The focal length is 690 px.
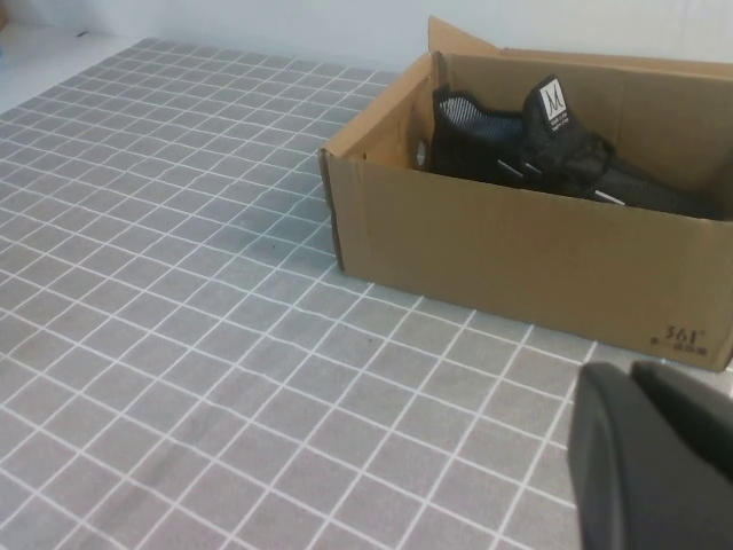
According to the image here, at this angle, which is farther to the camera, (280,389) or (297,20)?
(297,20)

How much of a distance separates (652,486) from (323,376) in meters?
0.48

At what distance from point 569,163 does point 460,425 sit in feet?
0.82

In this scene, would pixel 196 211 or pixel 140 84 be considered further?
pixel 140 84

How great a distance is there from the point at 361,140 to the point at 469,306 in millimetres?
178

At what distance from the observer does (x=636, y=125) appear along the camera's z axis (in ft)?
2.01

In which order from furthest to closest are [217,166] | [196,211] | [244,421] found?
[217,166] > [196,211] > [244,421]

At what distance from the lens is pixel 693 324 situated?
47.5cm

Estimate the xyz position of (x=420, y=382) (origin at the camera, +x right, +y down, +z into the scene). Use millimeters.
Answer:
(48, 74, 517)

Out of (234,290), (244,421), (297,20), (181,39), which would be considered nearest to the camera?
(244,421)

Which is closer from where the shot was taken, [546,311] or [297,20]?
[546,311]

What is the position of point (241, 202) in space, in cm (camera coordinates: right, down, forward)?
(-12.7, -8.9, 75.1)

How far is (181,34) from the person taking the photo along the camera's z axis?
116.8 centimetres

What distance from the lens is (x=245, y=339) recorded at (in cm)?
57.6

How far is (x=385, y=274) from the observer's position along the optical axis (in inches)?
23.55

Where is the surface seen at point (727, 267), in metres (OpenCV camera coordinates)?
(0.232, -0.010, 0.435)

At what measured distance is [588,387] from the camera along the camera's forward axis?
112 millimetres

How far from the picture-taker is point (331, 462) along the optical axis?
469 mm

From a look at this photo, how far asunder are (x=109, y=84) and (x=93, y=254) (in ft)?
1.53

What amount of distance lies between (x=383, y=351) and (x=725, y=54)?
0.52 metres

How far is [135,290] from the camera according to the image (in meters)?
0.65

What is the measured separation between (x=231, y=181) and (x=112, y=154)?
7.60 inches

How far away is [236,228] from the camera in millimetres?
711
